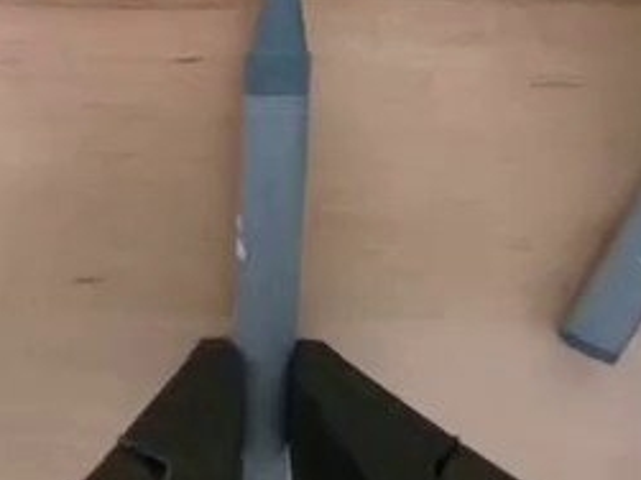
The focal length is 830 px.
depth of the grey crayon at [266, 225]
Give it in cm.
Around 9.8cm.

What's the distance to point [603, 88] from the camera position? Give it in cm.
Roughly 10.4cm from the viewpoint.

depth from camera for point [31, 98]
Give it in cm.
That's 9.2cm.

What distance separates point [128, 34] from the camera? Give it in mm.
The depth is 92mm.

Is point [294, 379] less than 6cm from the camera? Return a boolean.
false

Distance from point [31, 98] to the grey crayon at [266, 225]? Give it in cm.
It comes to 3.1cm.

